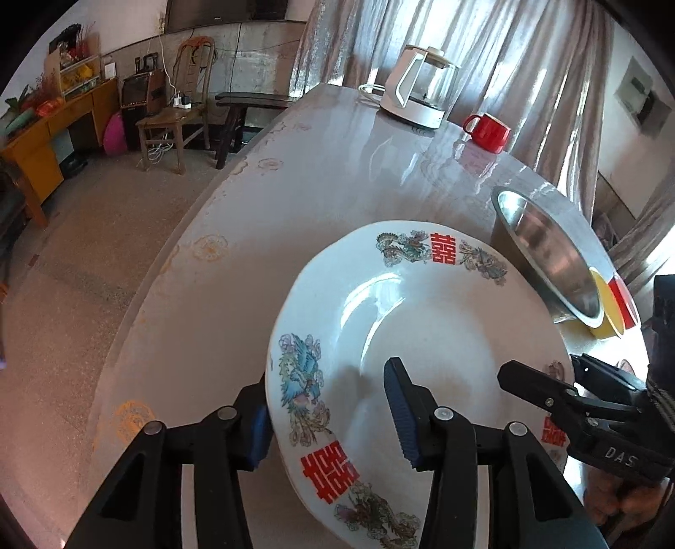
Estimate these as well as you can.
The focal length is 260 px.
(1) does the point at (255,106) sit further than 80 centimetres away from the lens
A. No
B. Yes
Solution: B
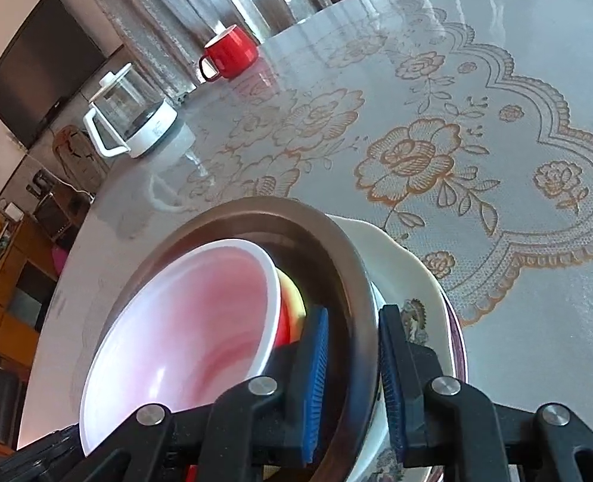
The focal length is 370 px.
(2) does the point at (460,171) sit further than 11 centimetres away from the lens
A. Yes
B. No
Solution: A
